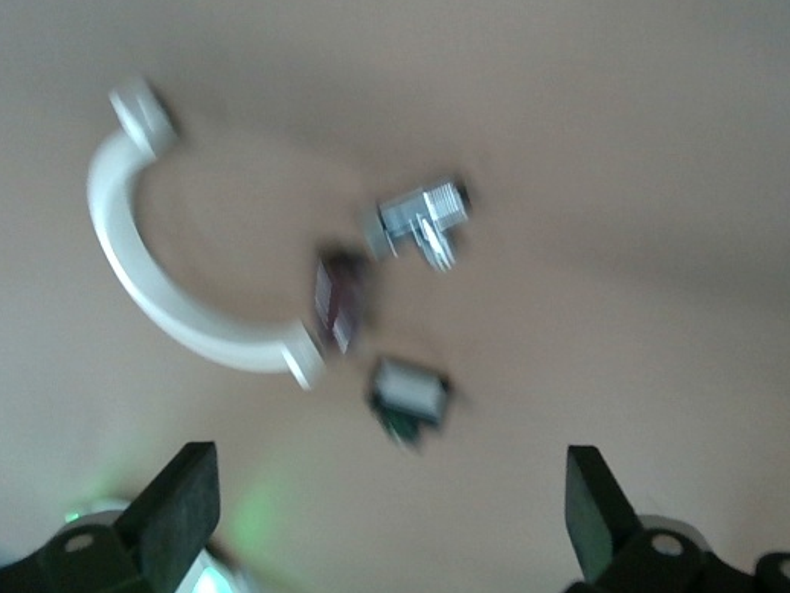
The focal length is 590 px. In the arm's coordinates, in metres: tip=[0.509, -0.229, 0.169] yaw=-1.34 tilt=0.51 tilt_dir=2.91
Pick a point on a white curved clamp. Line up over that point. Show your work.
White curved clamp: at (221, 339)
Going straight down, the gripper lands at: (488, 201)
Offset right in the image ≈ -0.175 m
Offset up in the image ≈ -0.113 m
Image right, in the arm's axes = (cos(yaw), sin(yaw)) = (cos(-1.34), sin(-1.34)) = (0.229, -0.973)
Image up, in the arm's axes = (-sin(yaw), cos(yaw)) = (0.973, 0.229)
Move = offset right × image right + offset up × image up = -0.175 × (0.229, -0.973) + (-0.113) × (0.973, 0.229) = (-0.150, 0.144) m
Goal = tip + move = (0.509, -0.229) + (-0.150, 0.144) = (0.359, -0.085) m
Distance to move = √((-0.150)² + 0.144²) = 0.208 m
Lined up to begin with (within 0.02 m)? 0.208 ≥ 0.02, so no
